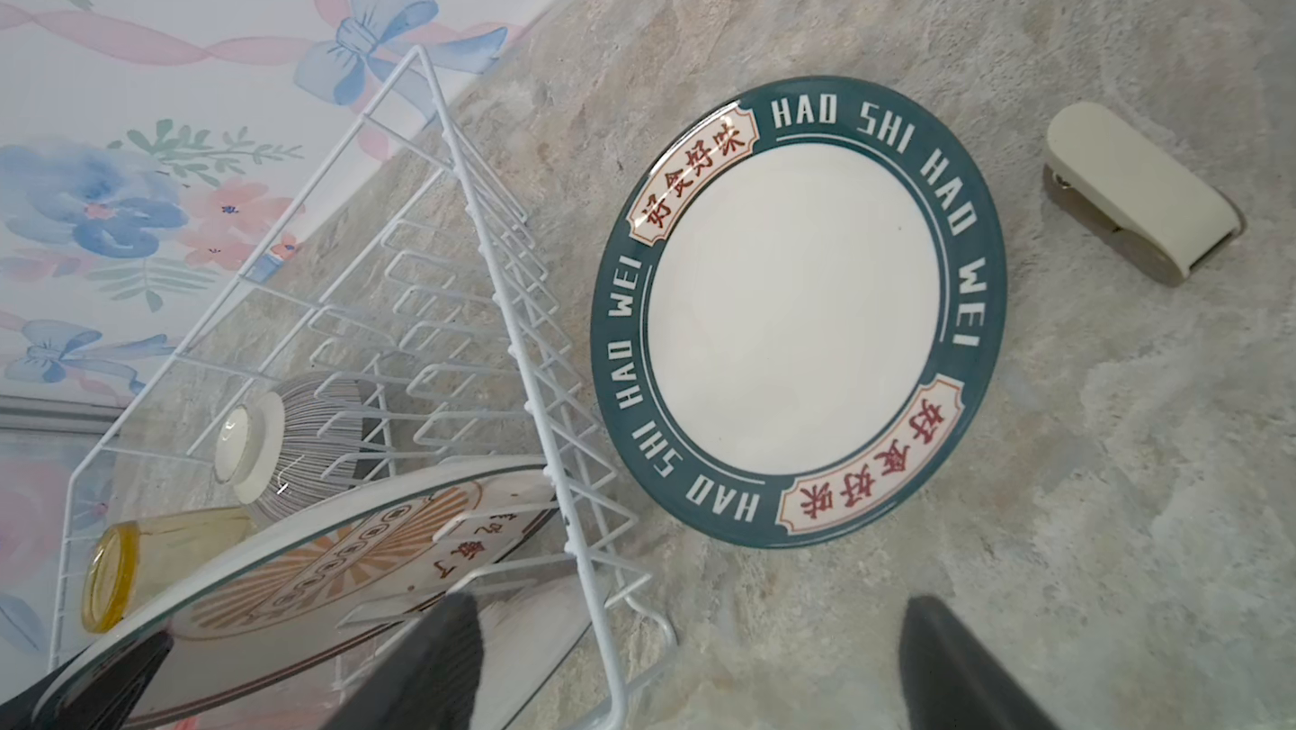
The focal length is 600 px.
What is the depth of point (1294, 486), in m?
0.191
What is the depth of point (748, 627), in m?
0.273
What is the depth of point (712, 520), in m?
0.258
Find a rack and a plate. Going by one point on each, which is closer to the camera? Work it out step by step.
Rack: at (425, 314), depth ~ 46.9 cm
Plate: at (798, 307), depth ~ 28.5 cm
Comparison: 28.5 < 46.9
Answer: plate
